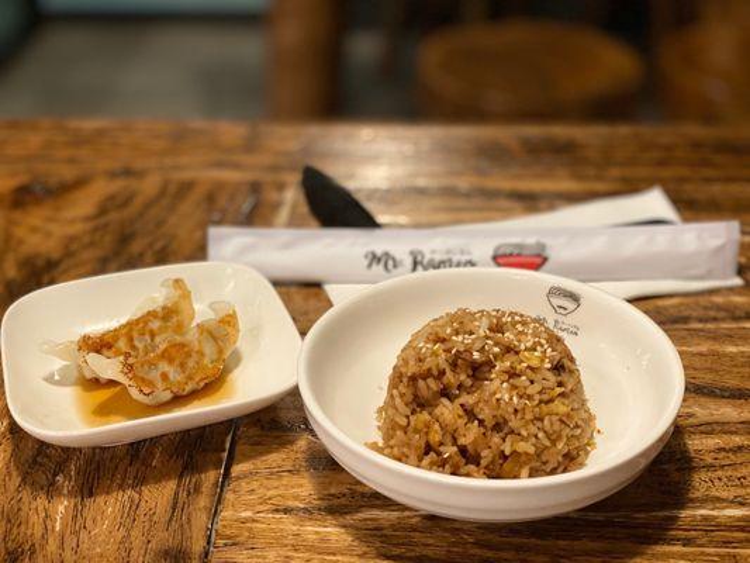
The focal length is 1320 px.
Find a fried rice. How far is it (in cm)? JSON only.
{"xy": [487, 399], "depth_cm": 50.0}
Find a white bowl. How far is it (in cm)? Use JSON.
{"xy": [586, 328], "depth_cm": 56.5}
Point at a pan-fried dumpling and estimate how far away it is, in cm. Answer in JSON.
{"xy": [175, 359], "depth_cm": 54.2}
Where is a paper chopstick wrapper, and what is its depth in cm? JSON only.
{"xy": [479, 251], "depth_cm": 64.8}
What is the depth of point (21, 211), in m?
0.730
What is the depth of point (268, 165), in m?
0.794
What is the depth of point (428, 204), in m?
0.746
